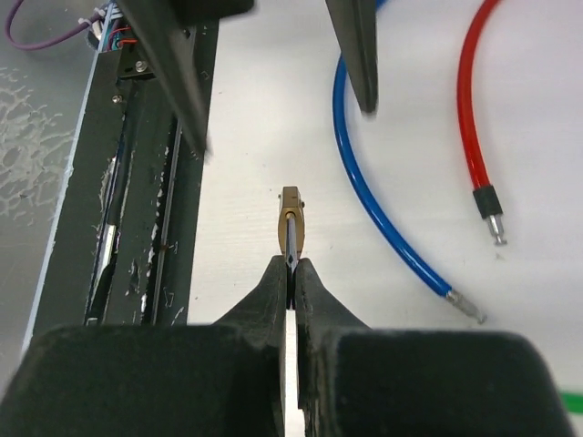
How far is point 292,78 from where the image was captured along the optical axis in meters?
0.38

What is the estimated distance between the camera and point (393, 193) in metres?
0.32

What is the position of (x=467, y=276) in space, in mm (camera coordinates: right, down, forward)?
(138, 43, 283)

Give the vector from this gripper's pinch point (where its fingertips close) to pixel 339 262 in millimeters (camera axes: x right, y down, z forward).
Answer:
(39, 16, 160)

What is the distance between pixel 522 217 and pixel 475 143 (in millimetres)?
72

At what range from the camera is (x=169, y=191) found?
38.1cm

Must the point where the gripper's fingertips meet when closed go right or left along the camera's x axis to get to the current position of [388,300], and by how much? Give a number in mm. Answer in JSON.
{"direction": "right", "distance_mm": 77}

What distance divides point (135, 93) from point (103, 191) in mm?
129

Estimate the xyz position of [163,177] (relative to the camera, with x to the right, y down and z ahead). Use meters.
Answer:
(-0.140, -0.048, 0.380)

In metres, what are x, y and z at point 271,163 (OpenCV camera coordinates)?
(-0.024, -0.059, 0.356)

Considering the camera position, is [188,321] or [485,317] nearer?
[485,317]

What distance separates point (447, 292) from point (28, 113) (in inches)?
20.99

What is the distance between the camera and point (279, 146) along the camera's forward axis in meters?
0.36

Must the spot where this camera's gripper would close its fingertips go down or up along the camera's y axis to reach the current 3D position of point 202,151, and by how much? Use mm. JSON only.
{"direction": "up", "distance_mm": 47}

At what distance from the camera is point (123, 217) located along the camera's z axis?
37.4cm

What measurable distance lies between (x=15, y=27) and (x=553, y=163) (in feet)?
2.34

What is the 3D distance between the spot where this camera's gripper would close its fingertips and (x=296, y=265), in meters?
0.02

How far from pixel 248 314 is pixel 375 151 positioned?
10.94 inches

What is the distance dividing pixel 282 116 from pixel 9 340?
359 millimetres

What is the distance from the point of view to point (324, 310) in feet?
0.29

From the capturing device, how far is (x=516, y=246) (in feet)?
0.93

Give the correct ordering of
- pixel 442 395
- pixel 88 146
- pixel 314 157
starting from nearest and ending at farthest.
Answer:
pixel 442 395 < pixel 314 157 < pixel 88 146

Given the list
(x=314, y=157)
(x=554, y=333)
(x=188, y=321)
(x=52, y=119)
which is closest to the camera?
(x=554, y=333)

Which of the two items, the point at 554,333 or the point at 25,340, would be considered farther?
the point at 25,340

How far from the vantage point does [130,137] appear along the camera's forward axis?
0.40 meters

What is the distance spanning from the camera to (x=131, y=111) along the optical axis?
0.42m

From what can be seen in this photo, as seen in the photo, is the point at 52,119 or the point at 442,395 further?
the point at 52,119
